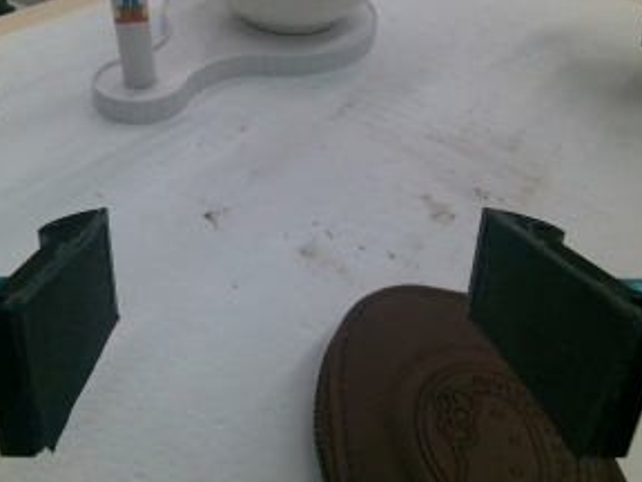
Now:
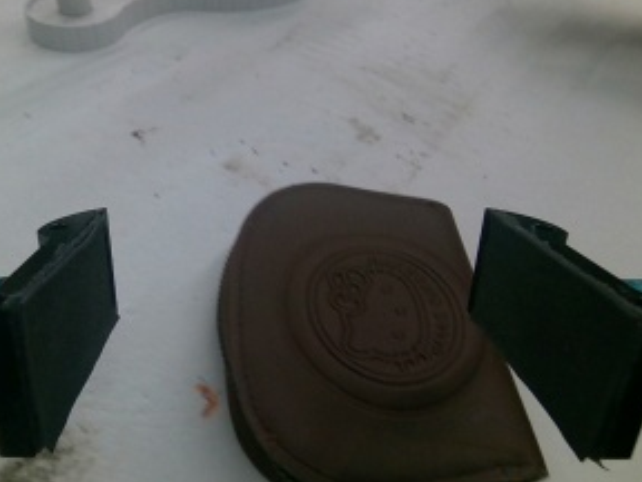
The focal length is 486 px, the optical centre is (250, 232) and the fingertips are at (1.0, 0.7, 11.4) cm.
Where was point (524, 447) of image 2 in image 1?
out of view
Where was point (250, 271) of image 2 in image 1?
[350, 385]
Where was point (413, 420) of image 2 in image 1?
out of view
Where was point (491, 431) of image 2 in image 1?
out of view
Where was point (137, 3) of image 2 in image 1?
[199, 72]
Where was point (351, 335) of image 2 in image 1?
[466, 472]
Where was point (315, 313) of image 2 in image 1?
[425, 443]
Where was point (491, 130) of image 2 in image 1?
[570, 205]
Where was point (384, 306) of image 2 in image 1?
[497, 435]
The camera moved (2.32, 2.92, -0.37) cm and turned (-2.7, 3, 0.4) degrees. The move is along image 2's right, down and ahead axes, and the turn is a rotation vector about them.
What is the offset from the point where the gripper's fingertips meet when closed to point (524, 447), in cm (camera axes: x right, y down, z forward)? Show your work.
Match in image 1: out of view, so can't triangulate
Depth by eye ≈ 13.0 cm
Right of the camera = (x - centre x) · depth / focal length = (524 - 250) · 13.0 / 486 = 7.3 cm
Down from the camera = (y - centre y) · depth / focal length = (447 - 232) · 13.0 / 486 = 5.8 cm
From the fingertips = (right, down, depth) - fingertips = (7.3, 5.8, 13.0) - (1.0, 0.7, 11.4) = (6.3, 5.1, 1.6) cm
If I closed now, would that point be between the fingertips? no
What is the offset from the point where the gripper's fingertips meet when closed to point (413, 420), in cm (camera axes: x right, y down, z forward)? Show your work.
Match in image 1: out of view, so can't triangulate
Depth by eye ≈ 12.9 cm
Right of the camera = (x - centre x) · depth / focal length = (413 - 250) · 12.9 / 486 = 4.3 cm
Down from the camera = (y - centre y) · depth / focal length = (420 - 232) · 12.9 / 486 = 5.0 cm
From the fingertips = (right, down, depth) - fingertips = (4.3, 5.0, 12.9) - (1.0, 0.7, 11.4) = (3.3, 4.3, 1.5) cm
If I closed now, would that point be between the fingertips? no
